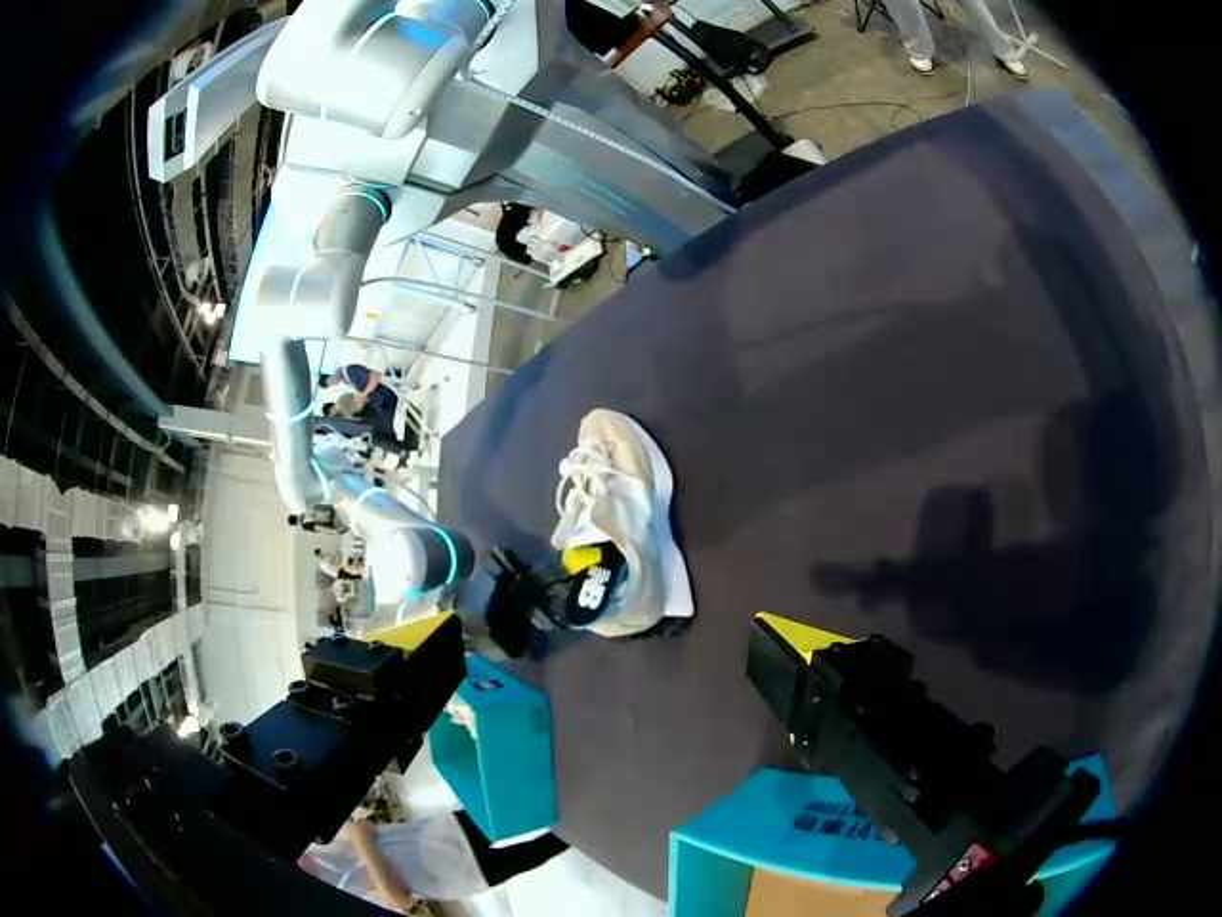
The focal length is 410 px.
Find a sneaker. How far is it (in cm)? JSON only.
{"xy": [617, 486], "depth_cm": 43.4}
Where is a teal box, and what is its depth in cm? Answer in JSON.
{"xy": [503, 774], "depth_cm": 51.7}
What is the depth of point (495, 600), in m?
0.399
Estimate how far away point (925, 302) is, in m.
0.254
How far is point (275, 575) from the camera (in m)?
5.118
